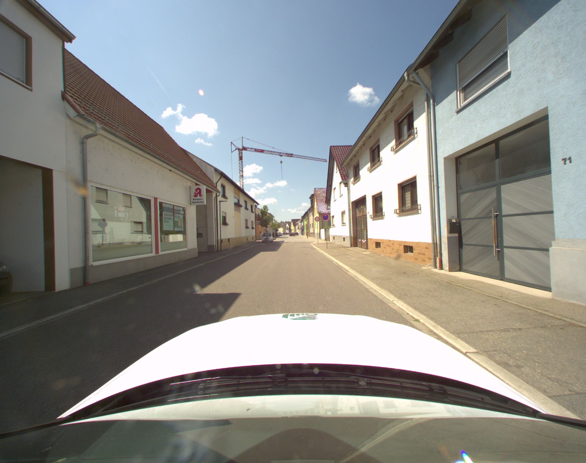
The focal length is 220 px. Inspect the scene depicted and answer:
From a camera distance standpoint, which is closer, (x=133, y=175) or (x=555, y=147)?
(x=555, y=147)

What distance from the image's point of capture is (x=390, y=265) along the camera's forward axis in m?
8.72

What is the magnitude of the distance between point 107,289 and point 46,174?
3572mm

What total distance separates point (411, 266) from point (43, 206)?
463 inches

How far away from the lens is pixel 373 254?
41.2 feet

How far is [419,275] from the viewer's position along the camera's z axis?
263 inches

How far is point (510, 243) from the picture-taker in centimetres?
523

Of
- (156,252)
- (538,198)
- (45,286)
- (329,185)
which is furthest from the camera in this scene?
(329,185)

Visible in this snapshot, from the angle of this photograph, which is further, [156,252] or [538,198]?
[156,252]

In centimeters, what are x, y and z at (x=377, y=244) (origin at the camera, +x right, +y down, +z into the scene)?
(475, 84, 1300)

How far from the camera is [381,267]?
332 inches

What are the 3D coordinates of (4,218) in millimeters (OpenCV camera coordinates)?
(-8180, -338, 6138)

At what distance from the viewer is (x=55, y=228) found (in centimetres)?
617

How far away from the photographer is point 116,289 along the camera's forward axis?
257 inches

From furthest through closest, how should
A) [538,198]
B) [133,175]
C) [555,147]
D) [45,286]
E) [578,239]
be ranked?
[133,175] > [45,286] > [538,198] > [555,147] > [578,239]

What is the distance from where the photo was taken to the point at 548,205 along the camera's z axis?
418 centimetres

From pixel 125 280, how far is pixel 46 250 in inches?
84.9

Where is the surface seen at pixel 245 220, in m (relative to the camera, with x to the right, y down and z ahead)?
(-7.43, -1.32, 31.37)

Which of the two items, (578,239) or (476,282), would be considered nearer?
(578,239)

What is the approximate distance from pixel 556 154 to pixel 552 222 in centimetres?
124

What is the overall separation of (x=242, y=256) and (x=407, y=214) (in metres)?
10.5

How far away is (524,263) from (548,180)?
186 cm

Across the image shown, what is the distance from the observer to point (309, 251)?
17.2 metres
